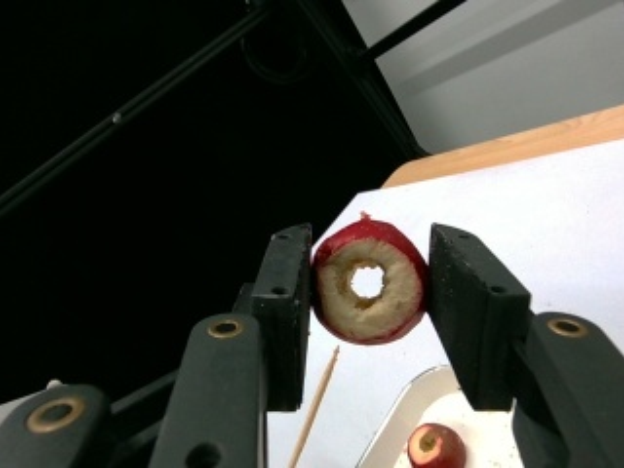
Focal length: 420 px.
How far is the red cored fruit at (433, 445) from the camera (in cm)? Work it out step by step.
Actual size ≈ 2.8 cm
Endpoints: (408, 445), (463, 445)
Size in the image = 463 − 408 = 55 px
Distance = focal length × actual size ÷ size in the image = 420 × 2.8 ÷ 55 = 21.4 cm
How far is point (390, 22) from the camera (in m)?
1.767
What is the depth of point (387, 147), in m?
1.859
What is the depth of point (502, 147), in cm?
52.5
